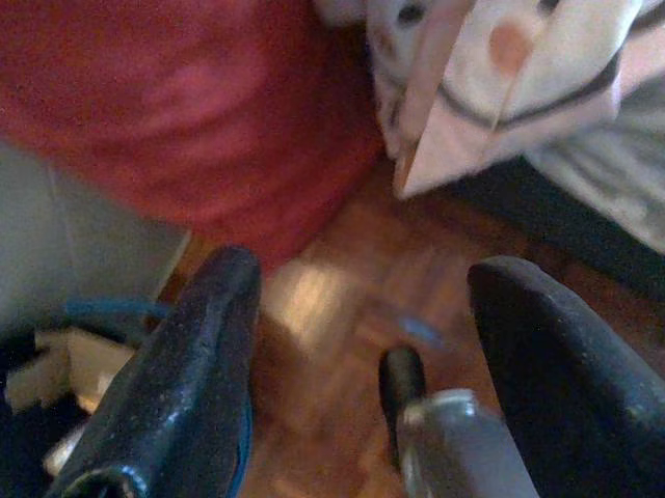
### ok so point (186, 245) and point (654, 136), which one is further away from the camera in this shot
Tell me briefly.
Of point (186, 245) and point (654, 136), the camera is farther from point (186, 245).

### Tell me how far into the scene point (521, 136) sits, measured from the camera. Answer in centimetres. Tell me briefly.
Point (521, 136) has a depth from the camera of 29 cm.

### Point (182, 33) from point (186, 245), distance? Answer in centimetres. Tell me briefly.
Measured point to point, point (182, 33) and point (186, 245) are 49 cm apart.

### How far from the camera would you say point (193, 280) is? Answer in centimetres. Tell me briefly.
Looking through the camera, point (193, 280) is about 8 cm away.

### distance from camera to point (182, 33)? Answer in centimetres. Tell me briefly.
The z-distance from the camera to point (182, 33) is 22 cm.

